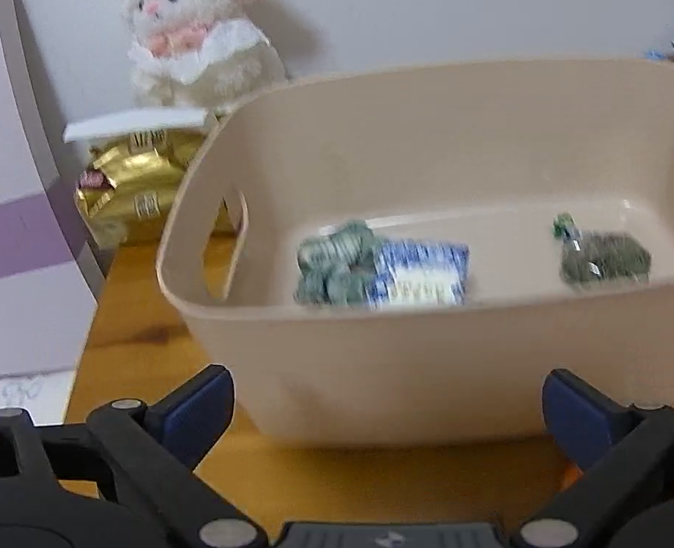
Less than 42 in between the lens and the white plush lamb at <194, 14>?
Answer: yes
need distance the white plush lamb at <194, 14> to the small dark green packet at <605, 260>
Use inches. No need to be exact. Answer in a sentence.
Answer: The 3D distance between the white plush lamb at <194, 14> and the small dark green packet at <605, 260> comes to 15 in.
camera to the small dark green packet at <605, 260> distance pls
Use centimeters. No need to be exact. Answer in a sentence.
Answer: The estimated depth of the small dark green packet at <605, 260> from the camera is 31 cm.
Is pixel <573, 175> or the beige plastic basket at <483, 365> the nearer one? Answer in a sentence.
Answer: From the camera's viewpoint, the closer of pixel <573, 175> and the beige plastic basket at <483, 365> is the beige plastic basket at <483, 365>.
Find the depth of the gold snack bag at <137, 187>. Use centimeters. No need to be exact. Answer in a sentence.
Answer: The gold snack bag at <137, 187> lies at roughly 42 cm from the camera.
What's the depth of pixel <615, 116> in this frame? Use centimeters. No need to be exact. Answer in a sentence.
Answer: Pixel <615, 116> sits 33 cm from the camera.
